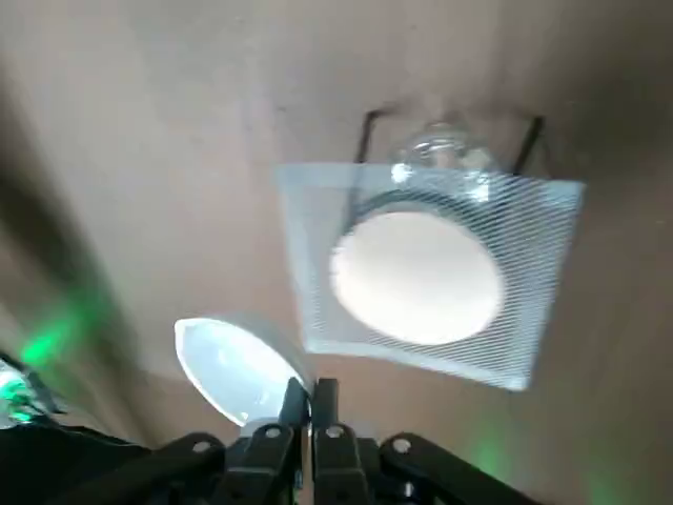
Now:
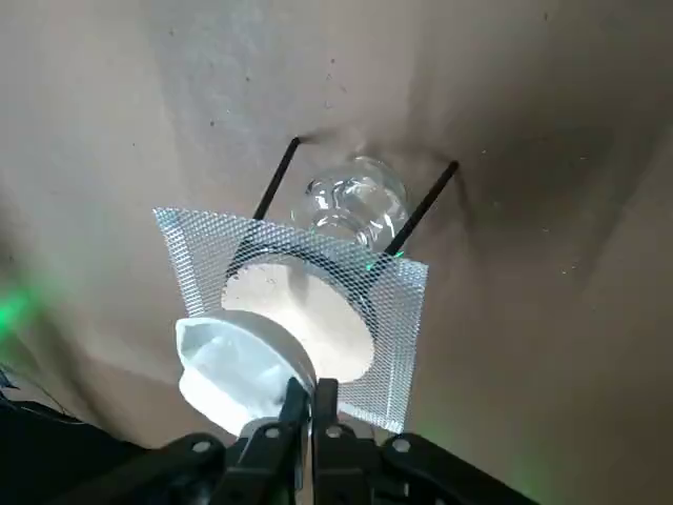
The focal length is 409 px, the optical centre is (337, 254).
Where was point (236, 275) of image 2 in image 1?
[351, 231]
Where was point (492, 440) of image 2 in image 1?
[575, 418]
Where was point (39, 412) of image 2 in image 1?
[90, 436]
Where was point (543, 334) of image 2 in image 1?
[633, 293]
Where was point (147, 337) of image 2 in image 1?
hidden
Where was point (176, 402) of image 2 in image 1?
hidden
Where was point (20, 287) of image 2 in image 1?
[73, 305]
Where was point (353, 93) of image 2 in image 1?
[432, 57]
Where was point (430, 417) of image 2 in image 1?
[507, 399]
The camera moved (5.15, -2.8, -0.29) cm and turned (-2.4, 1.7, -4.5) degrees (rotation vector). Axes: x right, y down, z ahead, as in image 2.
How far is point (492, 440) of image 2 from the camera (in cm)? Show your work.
In image 1: (575, 418)
Lens distortion: small
Corrected for the turn = (575, 418) rotated by (2.4, -1.7, 4.5) degrees = (543, 413)
Shift in x = 543 - 492 = 51 px
Pixels from centre = 543 - 337 = 206 px
Depth = (focal length × move right - pixels from centre × move ahead) / shift = (409 × 5.15 - 206 × (-0.29)) / 51 = (2106.35 - (-59.74)) / 51 = 2166.09 / 51 = 42.5 cm
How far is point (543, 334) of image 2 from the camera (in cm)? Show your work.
In image 1: (633, 293)
Lens distortion: small
Corrected for the turn = (633, 293) rotated by (2.4, -1.7, 4.5) degrees = (611, 297)
Shift in x = 611 - 543 = 68 px
Pixels from centre = 611 - 337 = 274 px
Depth = (focal length × move right - pixels from centre × move ahead) / shift = (409 × 5.15 - 274 × (-0.29)) / 68 = (2106.35 - (-79.46)) / 68 = 2185.81 / 68 = 32.1 cm
